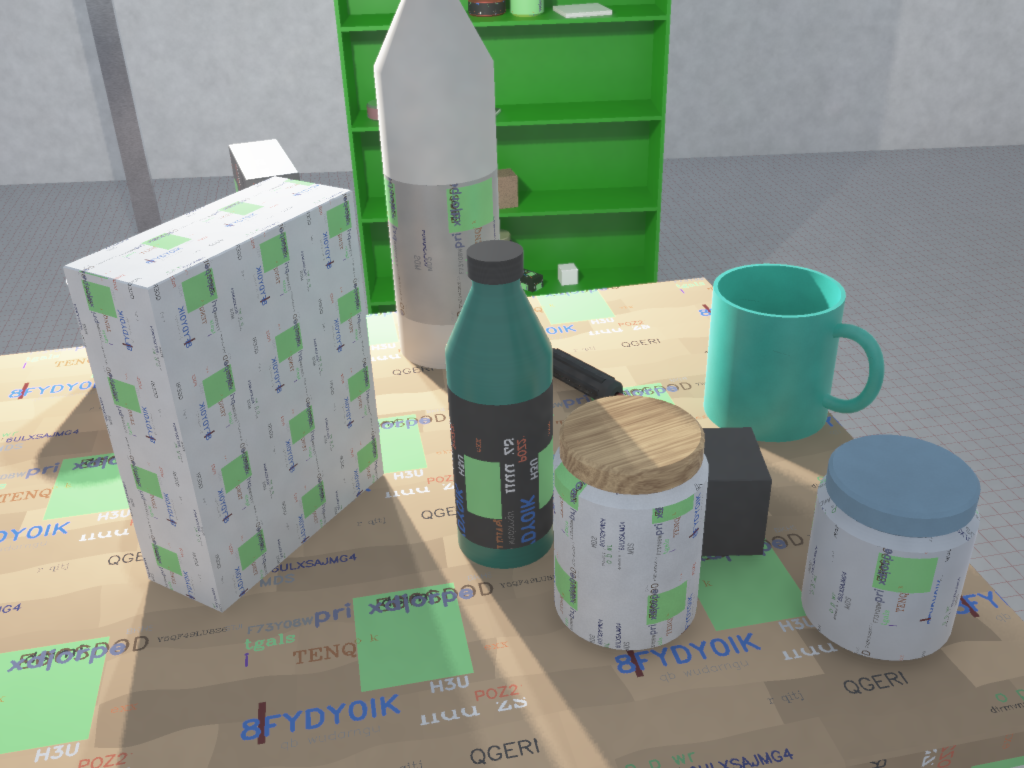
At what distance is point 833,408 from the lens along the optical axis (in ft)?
2.277

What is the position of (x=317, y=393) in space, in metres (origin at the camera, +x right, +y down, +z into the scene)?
(-0.117, 0.006, 0.592)

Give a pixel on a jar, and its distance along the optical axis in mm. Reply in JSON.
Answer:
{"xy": [890, 546], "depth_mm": 478}

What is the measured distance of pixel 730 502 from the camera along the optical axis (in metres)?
0.574

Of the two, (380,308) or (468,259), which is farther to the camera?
(380,308)

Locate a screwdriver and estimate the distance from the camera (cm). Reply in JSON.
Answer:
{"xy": [584, 376], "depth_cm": 75.3}

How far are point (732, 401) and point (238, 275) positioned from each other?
14.09 inches

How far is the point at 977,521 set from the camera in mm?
493

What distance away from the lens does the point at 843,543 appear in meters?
0.494

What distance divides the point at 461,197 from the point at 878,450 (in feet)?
1.187

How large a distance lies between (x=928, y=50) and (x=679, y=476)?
4.103 m

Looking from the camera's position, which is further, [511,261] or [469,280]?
[469,280]

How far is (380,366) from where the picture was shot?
0.812 metres

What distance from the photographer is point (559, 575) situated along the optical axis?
53.1 cm

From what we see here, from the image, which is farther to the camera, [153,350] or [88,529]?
[88,529]

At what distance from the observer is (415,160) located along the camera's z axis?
721mm

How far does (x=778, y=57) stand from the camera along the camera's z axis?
3.978 m

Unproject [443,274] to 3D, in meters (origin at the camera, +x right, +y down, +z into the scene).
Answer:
(-0.053, -0.085, 0.763)

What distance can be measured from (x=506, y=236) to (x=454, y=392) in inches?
77.22
